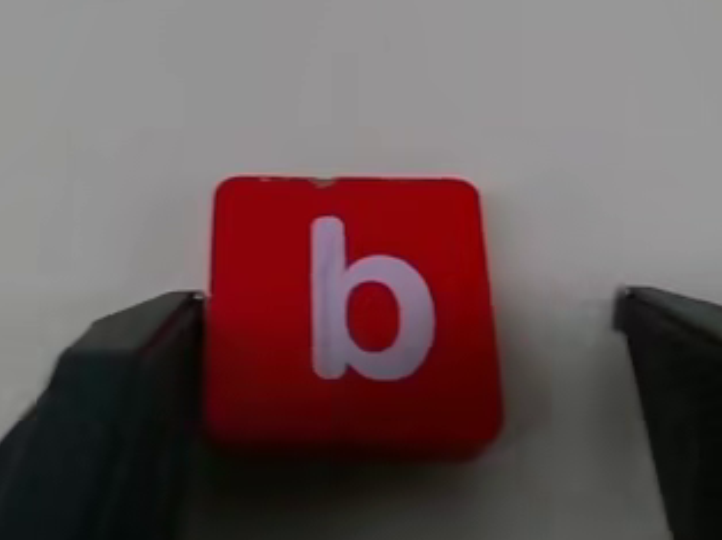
1. Quick one: is the block at <348, 283> under 10 millimetres wide?
no
2. What depth does the camera see the block at <348, 283> at? Give it in millimeters. Leave out the unit.
98
